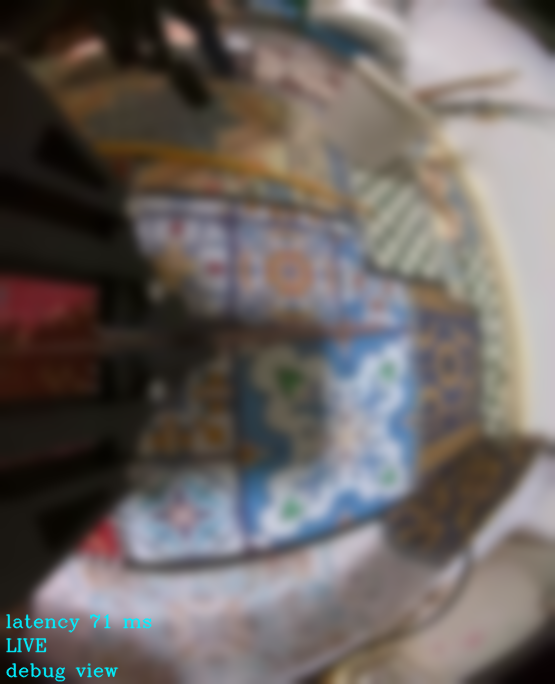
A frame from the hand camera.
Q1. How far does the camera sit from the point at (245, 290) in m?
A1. 0.140 metres

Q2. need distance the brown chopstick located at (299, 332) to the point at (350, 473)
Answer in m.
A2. 0.095 metres

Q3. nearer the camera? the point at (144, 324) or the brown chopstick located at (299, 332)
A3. the point at (144, 324)

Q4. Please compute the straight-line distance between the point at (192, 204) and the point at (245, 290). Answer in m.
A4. 0.063 metres

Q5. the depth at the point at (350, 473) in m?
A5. 0.144 metres

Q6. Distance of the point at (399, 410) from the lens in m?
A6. 0.165 metres

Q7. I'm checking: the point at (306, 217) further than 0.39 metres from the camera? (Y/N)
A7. N

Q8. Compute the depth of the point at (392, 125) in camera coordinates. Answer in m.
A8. 0.142 metres

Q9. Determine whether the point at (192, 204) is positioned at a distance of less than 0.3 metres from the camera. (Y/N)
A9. Y

